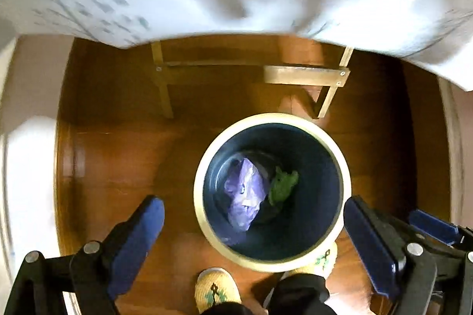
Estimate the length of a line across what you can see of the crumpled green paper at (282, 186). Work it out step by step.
Physical span ~ 7.9 cm
Edge pixels: (276, 206), (287, 172)
Apparent span = sqrt((287 - 276)**2 + (206 - 172)**2) = 36 px
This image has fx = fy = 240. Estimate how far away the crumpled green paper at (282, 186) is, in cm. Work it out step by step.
Depth = focal length * physical span / apparent span = 240 * 7.9 / 36 = 52.7 cm
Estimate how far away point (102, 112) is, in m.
0.53
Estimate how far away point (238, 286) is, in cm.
52.0
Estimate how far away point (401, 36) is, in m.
0.12
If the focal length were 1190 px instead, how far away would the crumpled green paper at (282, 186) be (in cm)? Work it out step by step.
Depth = focal length * physical span / apparent span = 1190 * 7.9 / 36 = 261.1 cm
